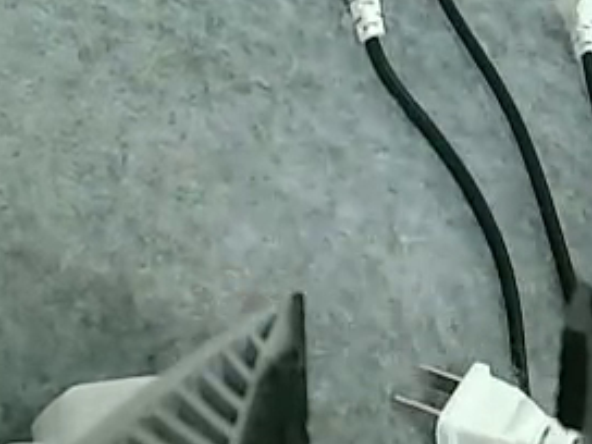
1. hey which is further back, the surface at (79,399) or the surface at (421,360)
(1) the surface at (79,399)
(2) the surface at (421,360)
(2) the surface at (421,360)
2. Estimate the camera's range to the surface at (425,88).
(1) 8.2 inches
(2) 13.0 inches
(2) 13.0 inches
3. hey which is further back, the surface at (516,48) or the surface at (199,392)
(1) the surface at (199,392)
(2) the surface at (516,48)
(2) the surface at (516,48)
4. From this vantage point, how far off is the surface at (212,401)?
(1) 4.2 inches
(2) 2.0 inches
(3) 0.5 inches
(4) 1.0 inches
(1) 4.2 inches
